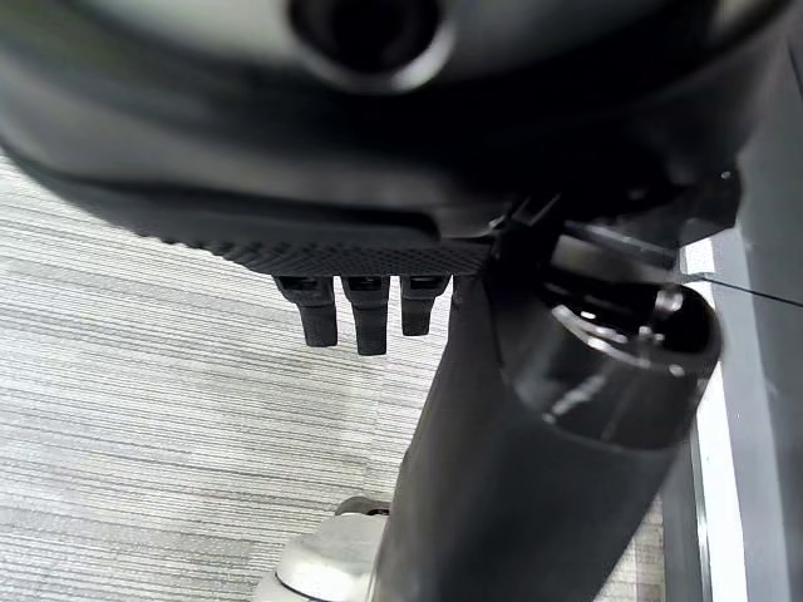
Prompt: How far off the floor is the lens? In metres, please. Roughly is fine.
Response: 0.63 m.

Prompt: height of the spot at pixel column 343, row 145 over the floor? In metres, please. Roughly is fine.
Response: 0.58 m.

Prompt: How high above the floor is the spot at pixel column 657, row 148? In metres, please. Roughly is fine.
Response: 0.59 m.

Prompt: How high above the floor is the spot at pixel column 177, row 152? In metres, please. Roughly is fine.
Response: 0.58 m.

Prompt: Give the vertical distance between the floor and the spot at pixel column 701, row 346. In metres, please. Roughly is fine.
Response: 0.58 m.

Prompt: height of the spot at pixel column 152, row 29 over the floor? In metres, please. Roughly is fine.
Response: 0.59 m.

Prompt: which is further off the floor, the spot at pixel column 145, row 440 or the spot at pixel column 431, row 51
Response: The spot at pixel column 431, row 51.

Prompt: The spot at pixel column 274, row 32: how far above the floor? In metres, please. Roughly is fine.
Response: 0.59 m.

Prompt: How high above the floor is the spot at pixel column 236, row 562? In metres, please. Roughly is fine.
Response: 0.00 m.

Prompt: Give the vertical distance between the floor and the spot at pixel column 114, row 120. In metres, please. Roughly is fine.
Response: 0.58 m.

